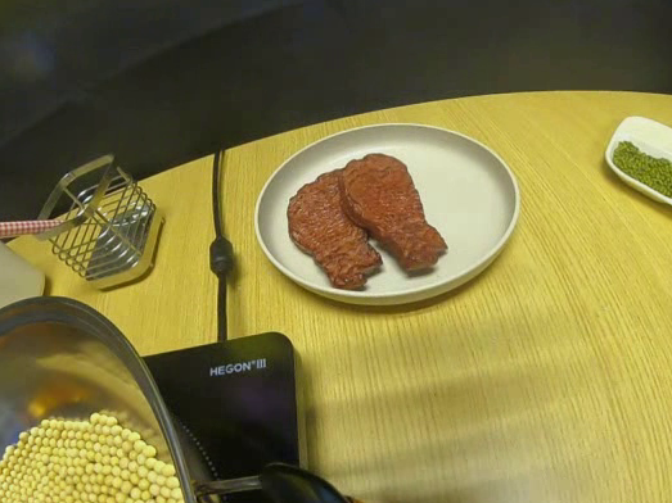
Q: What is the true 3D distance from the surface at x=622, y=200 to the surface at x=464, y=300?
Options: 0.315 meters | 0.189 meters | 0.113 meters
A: 0.189 meters
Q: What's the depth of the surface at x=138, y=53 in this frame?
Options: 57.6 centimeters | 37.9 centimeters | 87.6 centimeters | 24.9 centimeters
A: 37.9 centimeters
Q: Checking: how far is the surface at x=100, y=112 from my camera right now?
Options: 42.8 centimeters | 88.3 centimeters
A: 42.8 centimeters
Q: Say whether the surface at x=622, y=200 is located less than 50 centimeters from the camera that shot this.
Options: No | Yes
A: Yes
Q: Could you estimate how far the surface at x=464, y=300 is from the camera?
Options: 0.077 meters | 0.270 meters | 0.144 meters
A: 0.270 meters
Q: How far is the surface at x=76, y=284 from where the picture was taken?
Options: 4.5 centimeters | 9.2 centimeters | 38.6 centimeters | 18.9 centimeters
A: 38.6 centimeters
